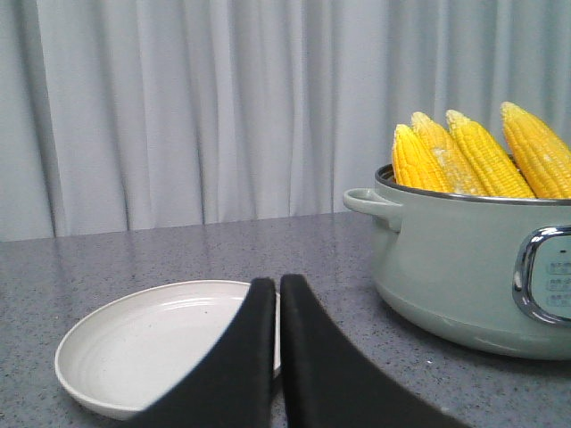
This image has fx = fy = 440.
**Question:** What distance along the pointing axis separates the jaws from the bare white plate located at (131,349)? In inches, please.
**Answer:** 8.0 inches

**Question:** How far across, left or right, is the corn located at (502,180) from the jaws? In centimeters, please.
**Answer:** right by 23.3 centimeters

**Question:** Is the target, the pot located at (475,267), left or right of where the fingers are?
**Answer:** right

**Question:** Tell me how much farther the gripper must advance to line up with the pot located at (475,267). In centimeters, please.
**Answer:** 18.2 centimeters

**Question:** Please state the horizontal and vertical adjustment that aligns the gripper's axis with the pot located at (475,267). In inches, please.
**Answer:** right by 5.9 inches, then down by 3.9 inches

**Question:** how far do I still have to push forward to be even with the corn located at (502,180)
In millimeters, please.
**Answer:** 318 millimeters

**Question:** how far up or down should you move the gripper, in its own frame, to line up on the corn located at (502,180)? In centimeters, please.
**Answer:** down by 8.0 centimeters

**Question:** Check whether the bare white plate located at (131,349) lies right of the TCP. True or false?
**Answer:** false

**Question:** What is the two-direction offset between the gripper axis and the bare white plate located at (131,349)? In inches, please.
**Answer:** left by 4.6 inches, then down by 7.4 inches

